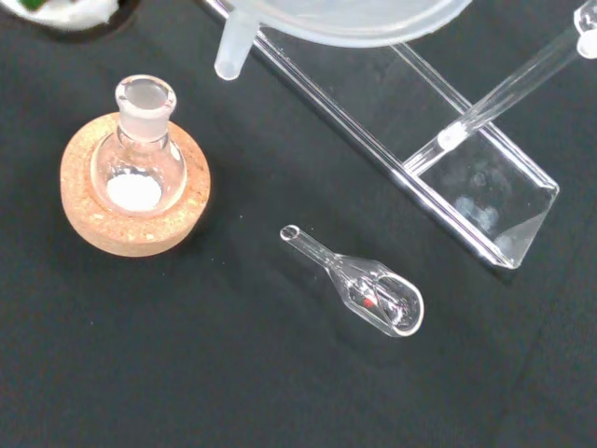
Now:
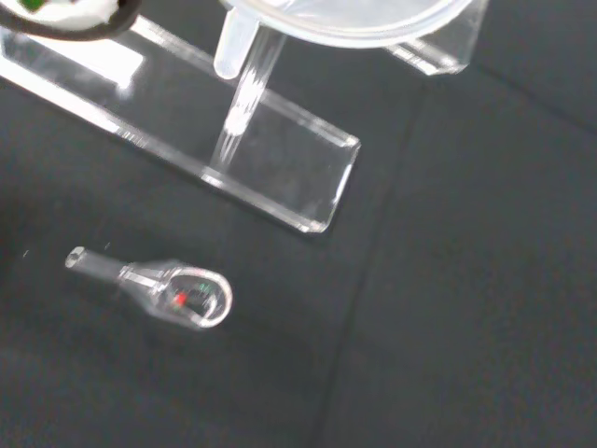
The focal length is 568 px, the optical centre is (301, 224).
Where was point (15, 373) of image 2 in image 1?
[217, 331]
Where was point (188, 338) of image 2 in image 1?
[373, 341]
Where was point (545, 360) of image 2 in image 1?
out of view
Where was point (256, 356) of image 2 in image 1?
[432, 378]
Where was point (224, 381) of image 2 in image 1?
[400, 394]
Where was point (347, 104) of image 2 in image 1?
[551, 145]
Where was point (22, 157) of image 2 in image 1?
[254, 124]
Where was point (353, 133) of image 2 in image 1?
[553, 178]
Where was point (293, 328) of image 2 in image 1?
[471, 359]
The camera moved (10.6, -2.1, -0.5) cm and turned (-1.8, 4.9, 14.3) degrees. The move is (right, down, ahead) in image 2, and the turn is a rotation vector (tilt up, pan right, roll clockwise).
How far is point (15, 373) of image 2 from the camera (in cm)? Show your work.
In image 1: (217, 331)
Lens distortion: small
With the camera's turn undone = (217, 331) rotated by (1.8, -4.9, -14.3) degrees = (195, 338)
Parallax in x = 195 − 15 = 180 px
Pixels from centre = 195 − 301 = -106 px
Depth = (focal length × move right − pixels from centre × move ahead) / parallax = (568 × 10.6 − (-106) × (-0.5)) / 180 = (6020.8 − 53) / 180 = 5967.8 / 180 = 33.2 cm
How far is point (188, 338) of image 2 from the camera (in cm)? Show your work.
In image 1: (373, 341)
Lens distortion: small
With the camera's turn undone = (373, 341) rotated by (1.8, -4.9, -14.3) degrees = (348, 307)
Parallax in x = 348 − 188 = 160 px
Pixels from centre = 348 − 301 = 47 px
Depth = (focal length × move right − pixels from centre × move ahead) / parallax = (568 × 10.6 − 47 × (-0.5)) / 160 = (6020.8 − (-23.5)) / 160 = 6044.3 / 160 = 37.8 cm
